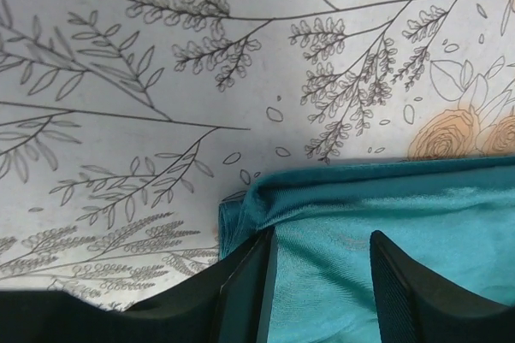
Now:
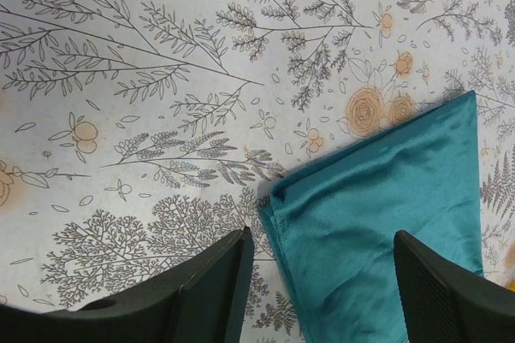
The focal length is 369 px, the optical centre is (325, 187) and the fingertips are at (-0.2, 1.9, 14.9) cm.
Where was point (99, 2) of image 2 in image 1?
out of view
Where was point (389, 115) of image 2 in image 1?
[484, 146]
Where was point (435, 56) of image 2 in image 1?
out of view
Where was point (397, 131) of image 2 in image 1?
[488, 169]
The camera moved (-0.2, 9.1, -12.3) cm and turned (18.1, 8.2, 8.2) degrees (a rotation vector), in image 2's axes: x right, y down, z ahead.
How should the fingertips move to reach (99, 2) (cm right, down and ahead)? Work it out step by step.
Same point in image 1: out of view, so can't triangulate
Depth ≈ 17.8 cm
Right of the camera ≈ -11.1 cm
Down from the camera ≈ -9.1 cm
Offset = (right, down, depth) − fingertips = (-11.1, -9.1, 17.8) − (-0.2, 1.9, 14.9) = (-10.9, -11.0, 2.9) cm
Between the fingers? no
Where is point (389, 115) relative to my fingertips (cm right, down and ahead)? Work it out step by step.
Same point in image 1: (484, 146)
Lens distortion: small
Without the rotation = (484, 146) rotated by (-18.1, -8.2, -8.2) degrees = (426, 245)
Shift in y = 245 − 115 = 130 px
Pixels from centre = 245 − 187 = 58 px
Depth = (focal length × move down − pixels from centre × move ahead) / shift = (369 × 9.1 − 58 × (-12.3)) / 130 = (3357.9 − (-713.4)) / 130 = 4071.3 / 130 = 31.3 cm
Right of the camera = (x − centre x) × depth / focal length = (389 − 325) × 31.3 / 369 = 5.4 cm
Down from the camera = (y − centre y) × depth / focal length = (115 − 187) × 31.3 / 369 = -6.1 cm
Offset = (right, down, depth) − fingertips = (5.4, -6.1, 31.3) − (-0.2, 1.9, 14.9) = (5.6, -8.0, 16.4) cm
Between the fingers? no
